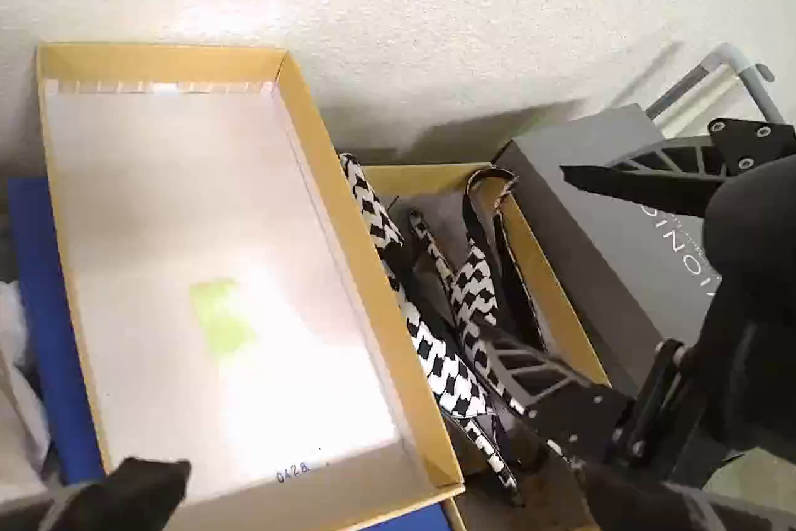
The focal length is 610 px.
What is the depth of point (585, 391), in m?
0.207
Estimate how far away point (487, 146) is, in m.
0.628
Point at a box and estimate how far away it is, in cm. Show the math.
Location: (236, 319)
Opposite edges: (74, 329), (372, 245)
Apparent span = sqrt((372 - 74)^2 + (329 - 245)^2) = 310 px
Physical span: about 15.7 cm
Distance = focal length * physical span / apparent span = 610 * 15.7 / 310 = 30.9 cm
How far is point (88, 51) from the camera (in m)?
0.315
